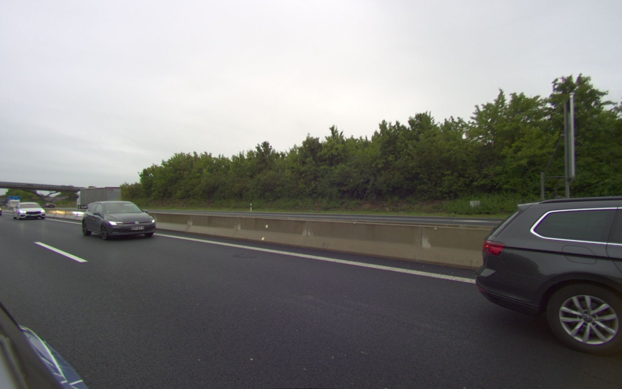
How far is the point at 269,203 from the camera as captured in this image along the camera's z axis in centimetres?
4640

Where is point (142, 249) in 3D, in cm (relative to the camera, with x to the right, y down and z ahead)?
(-501, 166, 989)

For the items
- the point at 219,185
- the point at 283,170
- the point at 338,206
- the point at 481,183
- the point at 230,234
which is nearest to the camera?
the point at 230,234

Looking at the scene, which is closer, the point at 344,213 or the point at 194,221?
the point at 194,221

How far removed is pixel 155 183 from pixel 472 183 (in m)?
62.5

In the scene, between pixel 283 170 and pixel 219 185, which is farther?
pixel 219 185

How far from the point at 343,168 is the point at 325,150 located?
21.4 feet

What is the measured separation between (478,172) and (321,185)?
1772 cm

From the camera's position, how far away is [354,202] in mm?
37973

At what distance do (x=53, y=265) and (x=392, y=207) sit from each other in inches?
1208

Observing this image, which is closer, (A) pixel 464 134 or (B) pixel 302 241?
(B) pixel 302 241

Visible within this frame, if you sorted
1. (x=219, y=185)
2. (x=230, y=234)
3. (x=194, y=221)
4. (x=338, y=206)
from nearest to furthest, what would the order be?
(x=230, y=234) < (x=194, y=221) < (x=338, y=206) < (x=219, y=185)

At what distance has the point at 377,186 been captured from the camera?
35610mm

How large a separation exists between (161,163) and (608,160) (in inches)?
2701

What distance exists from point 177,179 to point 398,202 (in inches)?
1912

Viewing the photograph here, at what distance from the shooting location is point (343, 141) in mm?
44186

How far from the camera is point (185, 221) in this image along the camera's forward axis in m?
14.6

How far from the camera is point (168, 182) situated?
67125mm

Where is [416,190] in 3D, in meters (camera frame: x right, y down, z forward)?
(11.96, -0.33, 35.08)

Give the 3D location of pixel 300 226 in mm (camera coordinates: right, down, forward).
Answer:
(-161, 987, 9899)

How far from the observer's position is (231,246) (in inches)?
407

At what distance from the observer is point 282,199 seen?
45.0 m

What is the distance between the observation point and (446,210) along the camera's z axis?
30.8m
